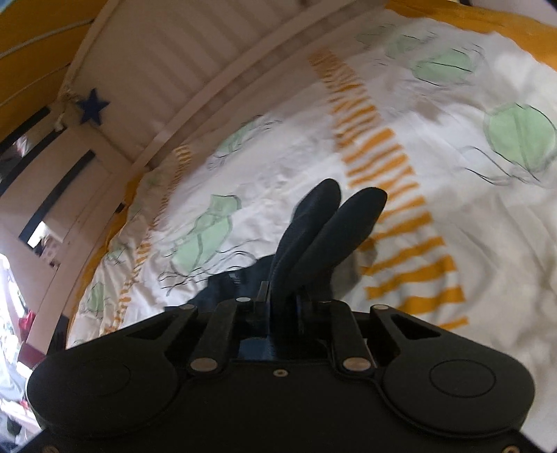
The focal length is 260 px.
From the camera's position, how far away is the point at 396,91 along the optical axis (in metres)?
0.42

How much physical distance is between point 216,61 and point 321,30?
0.51 metres

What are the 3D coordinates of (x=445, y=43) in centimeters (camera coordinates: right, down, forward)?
(36.4, -41.4, 37.7)

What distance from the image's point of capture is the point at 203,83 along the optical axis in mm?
1102

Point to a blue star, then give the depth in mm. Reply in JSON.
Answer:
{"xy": [91, 106], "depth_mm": 1118}

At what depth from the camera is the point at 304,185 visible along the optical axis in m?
0.45

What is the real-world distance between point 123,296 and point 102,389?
88.9cm

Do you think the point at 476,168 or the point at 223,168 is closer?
the point at 476,168

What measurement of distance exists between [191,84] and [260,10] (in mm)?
509

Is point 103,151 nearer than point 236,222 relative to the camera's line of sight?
No

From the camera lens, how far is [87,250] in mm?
1054

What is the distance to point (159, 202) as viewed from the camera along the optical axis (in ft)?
3.58

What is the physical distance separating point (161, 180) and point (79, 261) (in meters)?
0.61

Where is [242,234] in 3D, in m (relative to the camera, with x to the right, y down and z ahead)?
(-0.075, 0.011, 0.491)

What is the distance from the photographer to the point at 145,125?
1272 mm

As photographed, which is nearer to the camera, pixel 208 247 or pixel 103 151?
pixel 208 247

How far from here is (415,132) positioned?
31.6cm

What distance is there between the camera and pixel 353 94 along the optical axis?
0.51m
